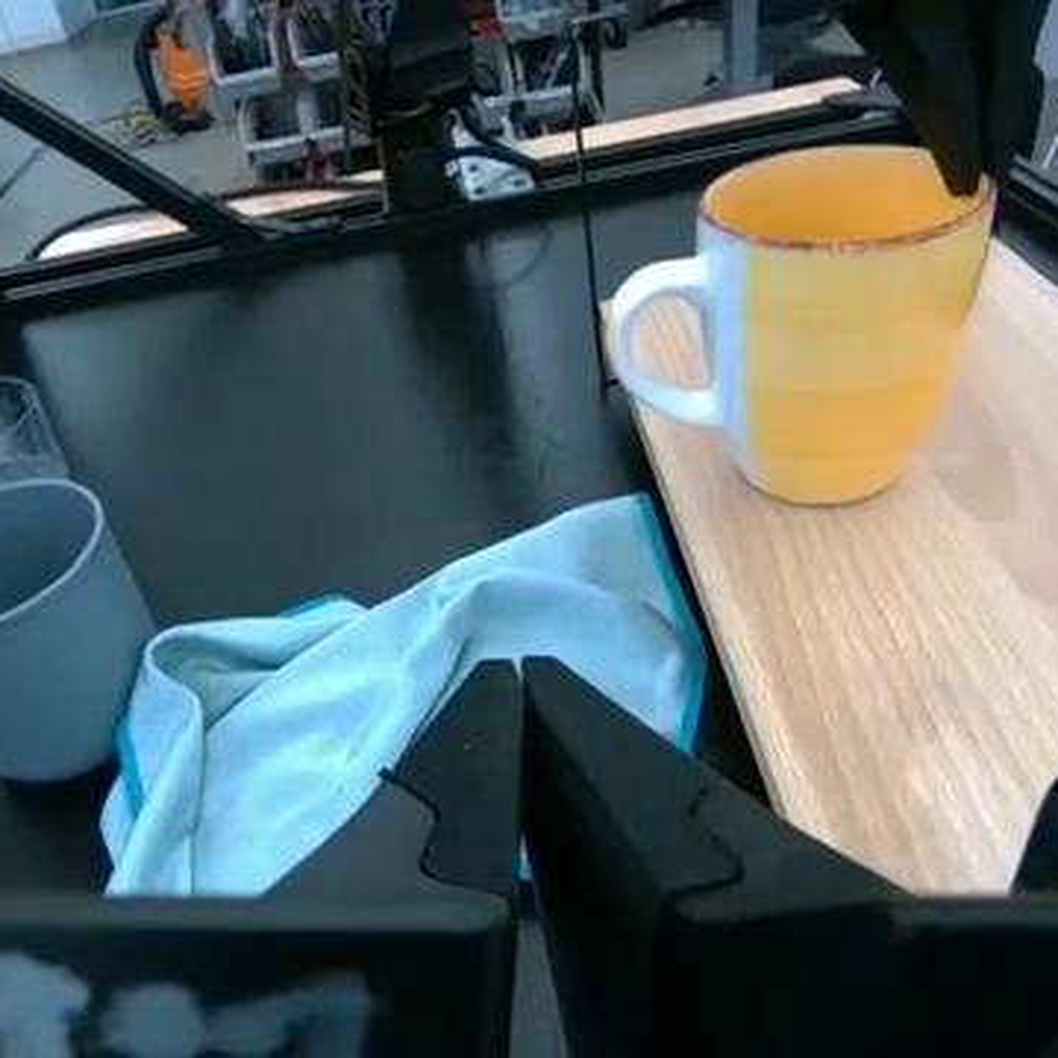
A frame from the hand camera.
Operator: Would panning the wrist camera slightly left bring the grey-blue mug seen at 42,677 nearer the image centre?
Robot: yes
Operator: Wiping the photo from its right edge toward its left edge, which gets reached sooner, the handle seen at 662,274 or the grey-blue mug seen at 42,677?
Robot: the handle
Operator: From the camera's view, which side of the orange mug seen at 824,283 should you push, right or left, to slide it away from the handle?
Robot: left
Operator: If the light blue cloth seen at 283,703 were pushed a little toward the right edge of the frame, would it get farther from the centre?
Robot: no
